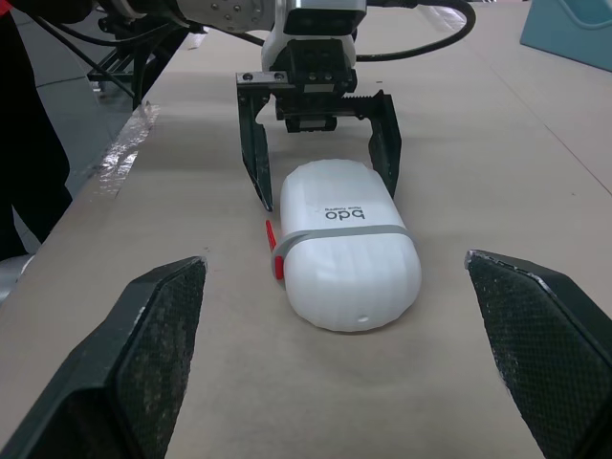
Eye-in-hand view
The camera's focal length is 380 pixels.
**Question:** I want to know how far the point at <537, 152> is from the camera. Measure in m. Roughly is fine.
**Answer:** 0.31m

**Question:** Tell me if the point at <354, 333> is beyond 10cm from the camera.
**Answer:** yes

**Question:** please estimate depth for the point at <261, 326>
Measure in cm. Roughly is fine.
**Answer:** 18cm

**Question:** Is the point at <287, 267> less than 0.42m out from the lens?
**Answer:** yes

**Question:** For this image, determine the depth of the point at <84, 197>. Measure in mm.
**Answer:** 261mm

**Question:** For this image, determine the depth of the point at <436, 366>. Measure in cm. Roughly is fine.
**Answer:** 17cm

